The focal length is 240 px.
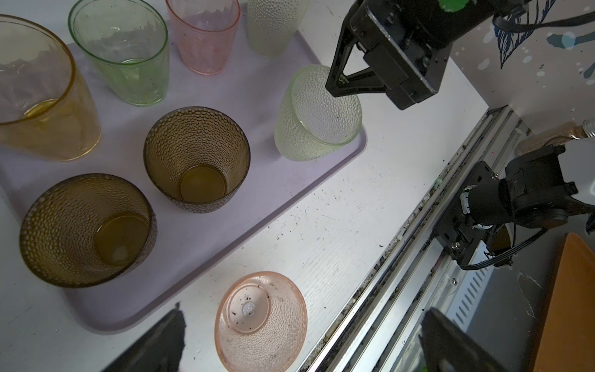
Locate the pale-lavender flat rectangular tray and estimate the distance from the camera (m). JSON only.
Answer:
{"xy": [276, 180], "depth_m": 0.310}

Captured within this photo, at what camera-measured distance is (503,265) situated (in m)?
0.40

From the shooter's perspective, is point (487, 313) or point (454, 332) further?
point (487, 313)

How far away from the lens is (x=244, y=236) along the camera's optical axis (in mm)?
280

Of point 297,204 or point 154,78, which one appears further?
point 297,204

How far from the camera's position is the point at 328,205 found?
0.33 m

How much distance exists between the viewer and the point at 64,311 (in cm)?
21.7

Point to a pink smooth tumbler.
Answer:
[201,24]

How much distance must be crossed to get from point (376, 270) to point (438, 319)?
282mm

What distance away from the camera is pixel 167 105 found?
0.29m

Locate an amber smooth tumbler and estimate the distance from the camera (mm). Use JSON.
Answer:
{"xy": [22, 94], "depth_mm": 223}

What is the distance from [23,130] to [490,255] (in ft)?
1.91

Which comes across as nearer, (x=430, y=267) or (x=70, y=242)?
(x=70, y=242)

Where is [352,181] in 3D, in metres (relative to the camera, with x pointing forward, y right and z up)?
(0.351, 0.080, 0.006)

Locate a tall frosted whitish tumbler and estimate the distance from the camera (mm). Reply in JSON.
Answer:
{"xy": [279, 8], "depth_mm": 275}

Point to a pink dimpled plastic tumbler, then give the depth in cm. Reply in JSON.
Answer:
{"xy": [261, 326], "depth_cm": 26.2}

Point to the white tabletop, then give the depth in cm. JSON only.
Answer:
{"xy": [331, 233], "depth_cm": 32.0}

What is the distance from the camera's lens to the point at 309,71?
21.5 centimetres

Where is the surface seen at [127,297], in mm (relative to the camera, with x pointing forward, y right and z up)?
(231, -158, -97)

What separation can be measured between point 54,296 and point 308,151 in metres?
0.25

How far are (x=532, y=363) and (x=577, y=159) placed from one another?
11.49 inches

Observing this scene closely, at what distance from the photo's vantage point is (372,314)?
31.0cm

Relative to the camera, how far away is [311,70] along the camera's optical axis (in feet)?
0.71
